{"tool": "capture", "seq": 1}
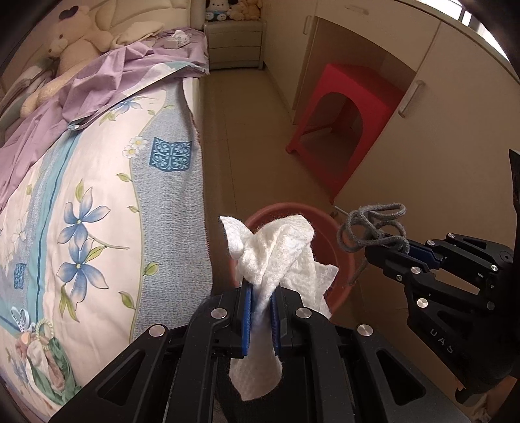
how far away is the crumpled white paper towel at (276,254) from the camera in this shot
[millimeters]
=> Looks like 113 millimetres.
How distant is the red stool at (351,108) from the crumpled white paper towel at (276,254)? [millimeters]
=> Looks like 953 millimetres.
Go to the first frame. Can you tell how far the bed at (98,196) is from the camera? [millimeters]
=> 275 millimetres or so.
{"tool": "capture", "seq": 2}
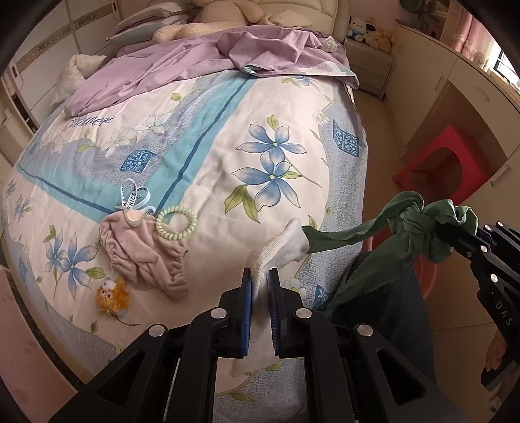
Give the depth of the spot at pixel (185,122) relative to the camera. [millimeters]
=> Roughly 419 millimetres.
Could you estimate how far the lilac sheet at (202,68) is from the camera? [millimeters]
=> About 520 millimetres.
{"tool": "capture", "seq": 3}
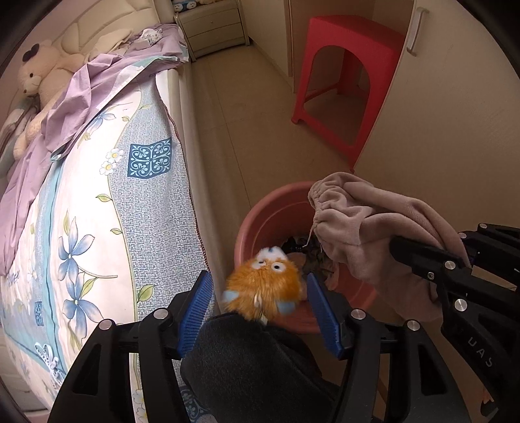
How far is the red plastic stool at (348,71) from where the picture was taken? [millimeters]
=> The camera is 606 millimetres from the red plastic stool at (348,71).
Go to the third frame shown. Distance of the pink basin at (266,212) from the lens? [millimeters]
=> 367 millimetres or so.
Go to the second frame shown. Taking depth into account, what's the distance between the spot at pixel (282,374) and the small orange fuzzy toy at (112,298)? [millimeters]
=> approx 269 millimetres
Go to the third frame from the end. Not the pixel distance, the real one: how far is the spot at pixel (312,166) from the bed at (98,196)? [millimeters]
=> I'd say 741 millimetres.
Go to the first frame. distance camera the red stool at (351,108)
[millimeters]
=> Somewhere near 755 millimetres.
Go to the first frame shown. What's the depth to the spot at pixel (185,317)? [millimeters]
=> The camera is 274 millimetres from the spot at pixel (185,317).
